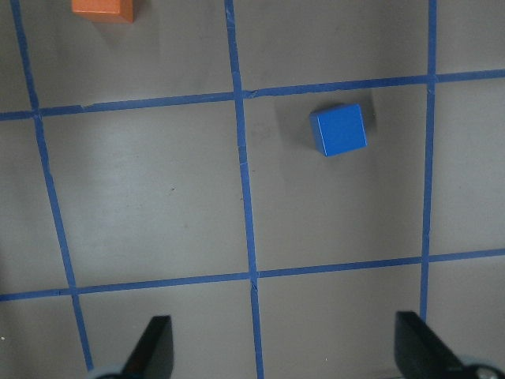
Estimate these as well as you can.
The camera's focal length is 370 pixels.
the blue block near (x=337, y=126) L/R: right
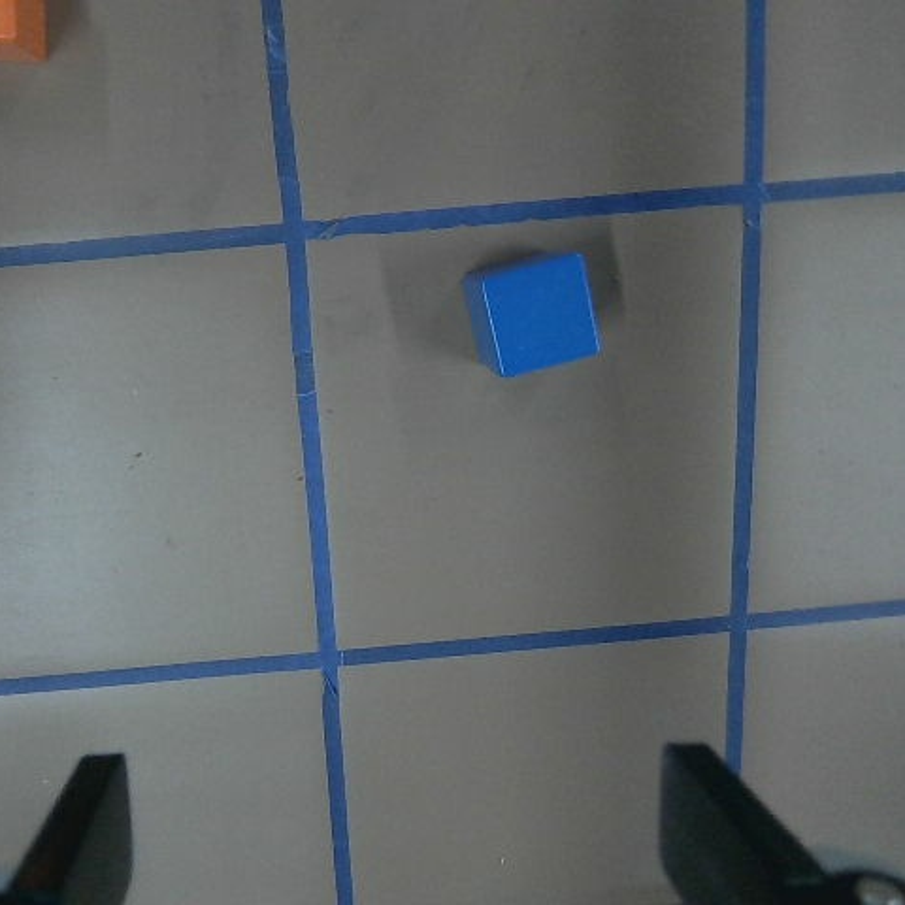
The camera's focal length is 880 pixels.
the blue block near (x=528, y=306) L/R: right
